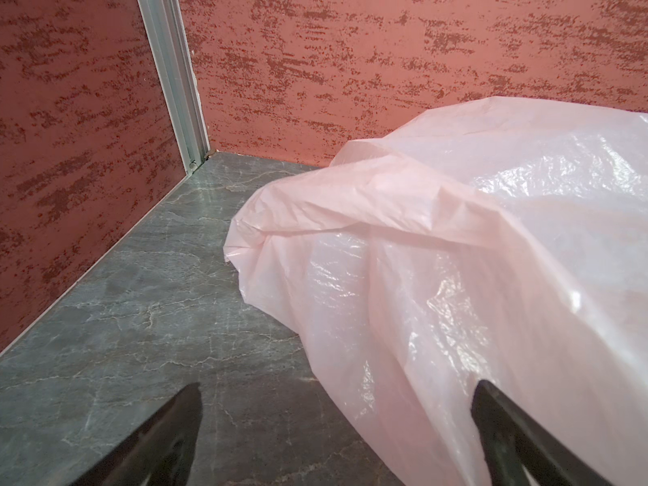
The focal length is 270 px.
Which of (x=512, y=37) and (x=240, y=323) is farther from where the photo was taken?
(x=512, y=37)

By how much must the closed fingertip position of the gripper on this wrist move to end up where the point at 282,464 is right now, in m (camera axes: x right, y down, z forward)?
(-0.028, 0.073, 0.071)

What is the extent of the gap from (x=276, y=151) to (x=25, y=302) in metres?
0.340

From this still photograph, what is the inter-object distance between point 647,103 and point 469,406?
470 mm

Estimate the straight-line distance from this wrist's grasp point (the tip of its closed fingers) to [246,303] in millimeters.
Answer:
167

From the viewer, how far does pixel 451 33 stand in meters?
0.320

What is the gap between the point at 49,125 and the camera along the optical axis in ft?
0.879

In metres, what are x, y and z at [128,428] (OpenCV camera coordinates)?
(-0.121, 0.108, 0.177)

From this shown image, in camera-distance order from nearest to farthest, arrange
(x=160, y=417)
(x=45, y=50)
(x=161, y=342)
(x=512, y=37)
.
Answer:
(x=160, y=417) → (x=161, y=342) → (x=45, y=50) → (x=512, y=37)

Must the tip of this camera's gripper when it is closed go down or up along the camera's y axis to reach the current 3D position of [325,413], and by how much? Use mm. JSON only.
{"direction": "down", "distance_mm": 57}

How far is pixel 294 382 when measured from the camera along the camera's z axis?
199 mm

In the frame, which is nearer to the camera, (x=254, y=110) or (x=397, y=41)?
(x=397, y=41)

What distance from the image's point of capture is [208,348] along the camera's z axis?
0.708 ft

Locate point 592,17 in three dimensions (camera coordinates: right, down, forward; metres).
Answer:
(0.299, -0.234, 0.287)

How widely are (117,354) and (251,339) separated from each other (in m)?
0.095

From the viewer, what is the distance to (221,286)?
25.9 cm

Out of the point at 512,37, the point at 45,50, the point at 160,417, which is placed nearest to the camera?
the point at 160,417

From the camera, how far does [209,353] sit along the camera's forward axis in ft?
0.697

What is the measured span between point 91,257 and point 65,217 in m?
0.054

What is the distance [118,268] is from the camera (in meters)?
0.268

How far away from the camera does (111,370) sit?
0.660 feet

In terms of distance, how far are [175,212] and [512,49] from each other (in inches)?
17.49

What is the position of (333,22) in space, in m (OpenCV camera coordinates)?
(0.013, -0.256, 0.339)

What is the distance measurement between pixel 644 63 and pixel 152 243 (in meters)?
0.590

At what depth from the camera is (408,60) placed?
34.6 cm

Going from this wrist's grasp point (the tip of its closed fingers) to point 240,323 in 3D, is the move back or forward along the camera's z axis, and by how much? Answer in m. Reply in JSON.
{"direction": "forward", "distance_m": 0.137}

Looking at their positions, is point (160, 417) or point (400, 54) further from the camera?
point (400, 54)
